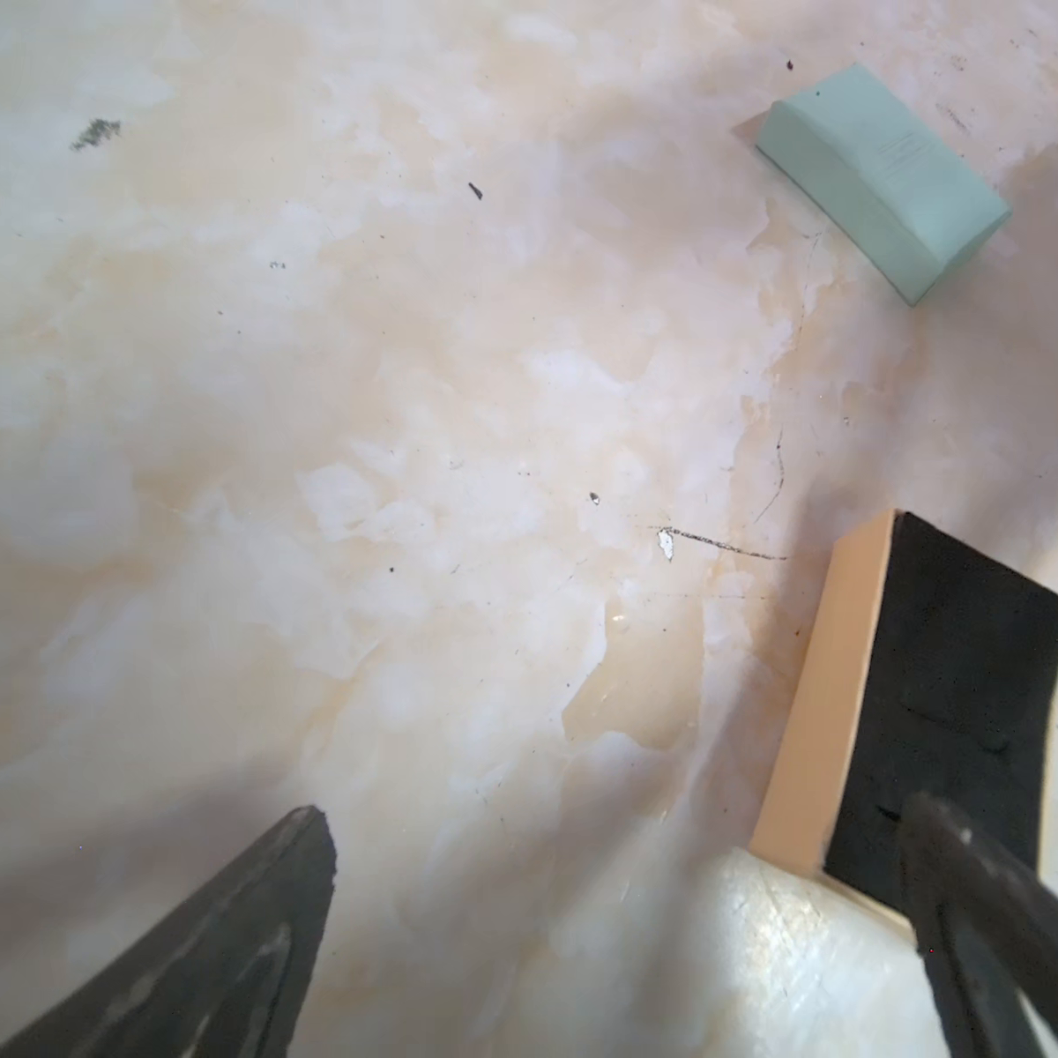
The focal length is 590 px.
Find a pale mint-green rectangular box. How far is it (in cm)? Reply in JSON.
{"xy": [884, 177], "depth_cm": 20.0}
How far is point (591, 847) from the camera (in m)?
0.122
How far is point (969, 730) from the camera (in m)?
0.123
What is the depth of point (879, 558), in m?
0.136
